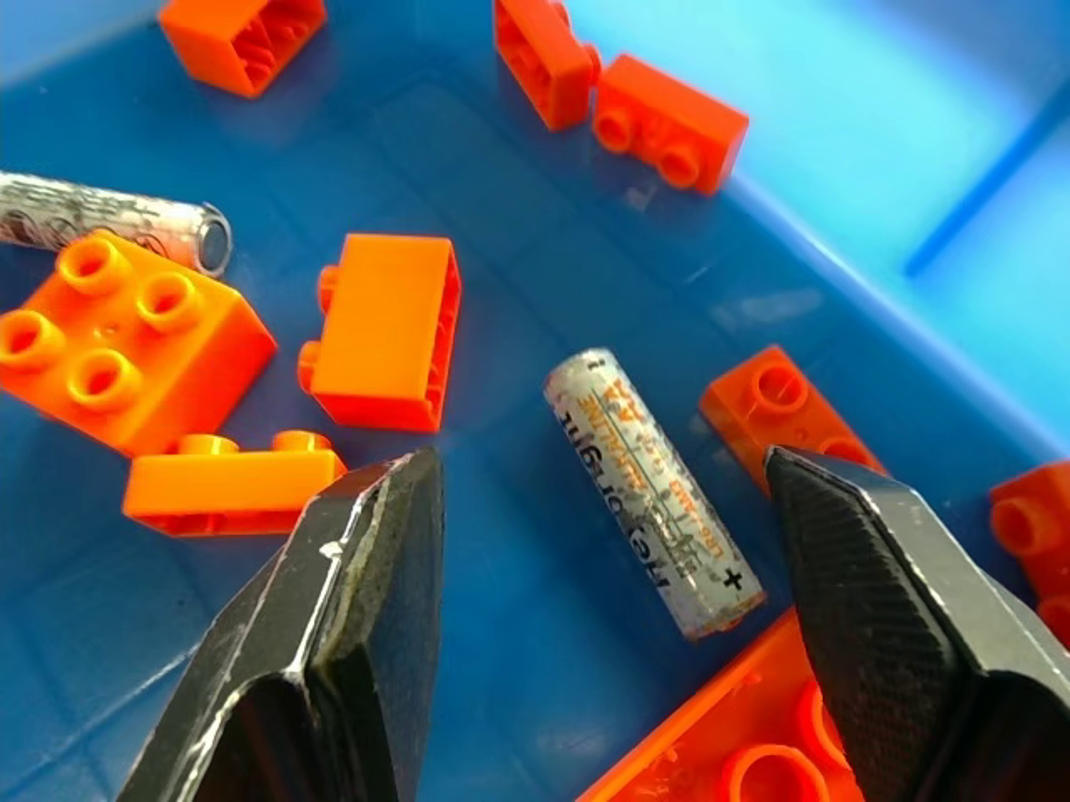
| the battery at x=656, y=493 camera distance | 10.7 cm |
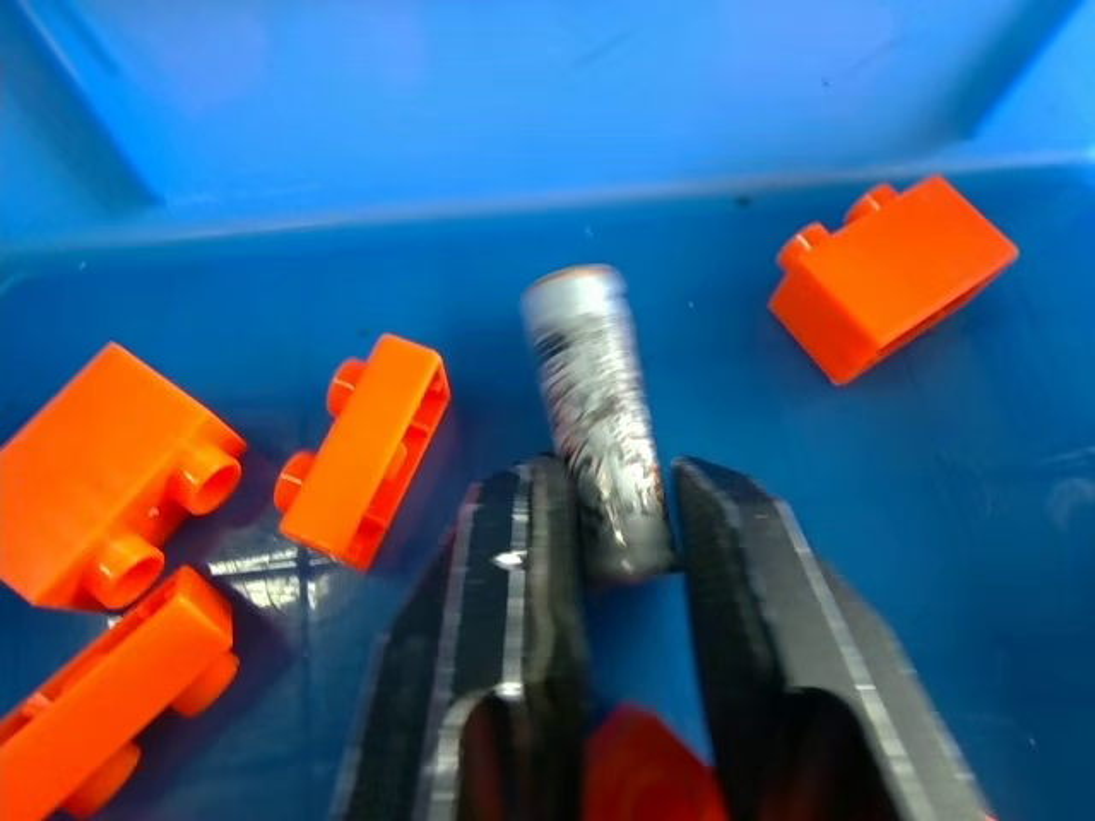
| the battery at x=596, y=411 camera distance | 9.3 cm |
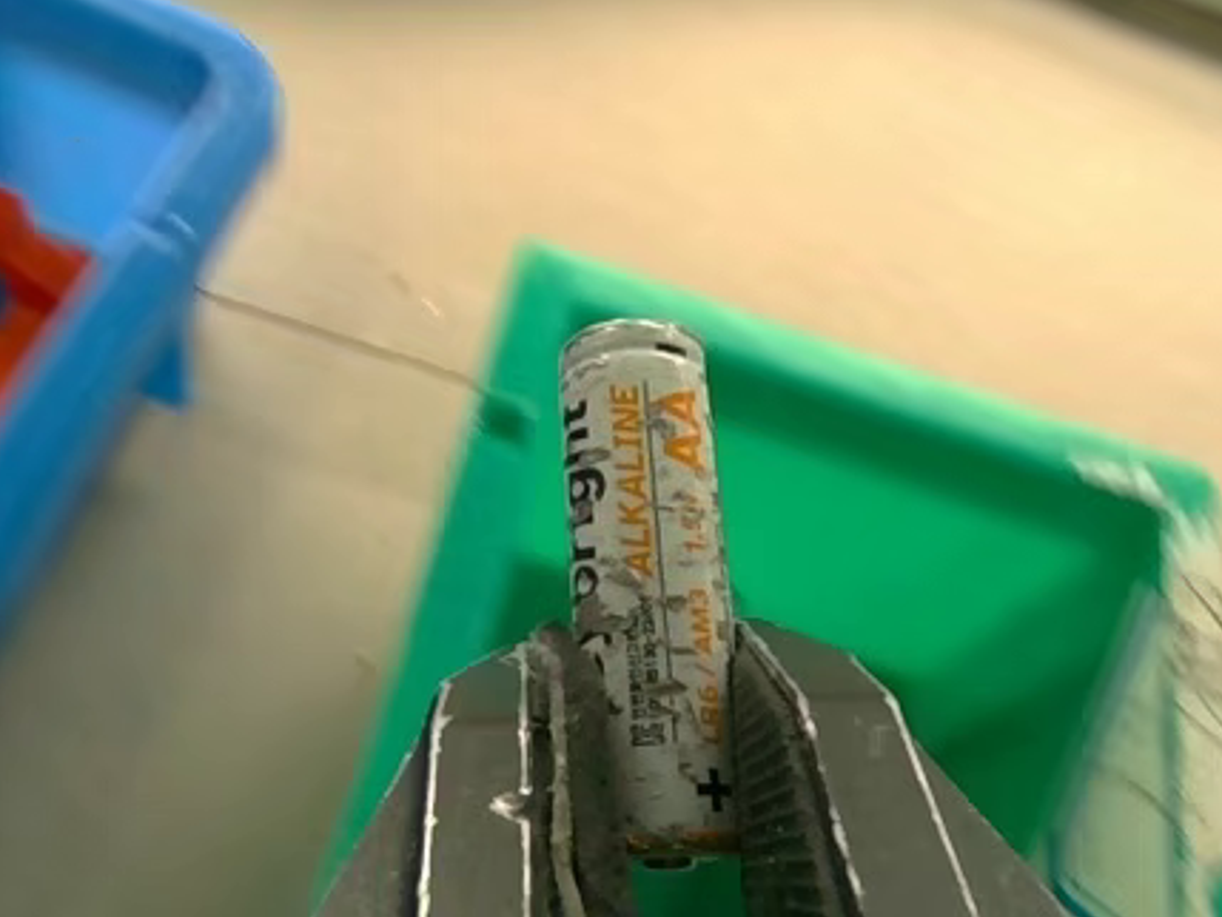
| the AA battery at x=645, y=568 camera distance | 9.5 cm |
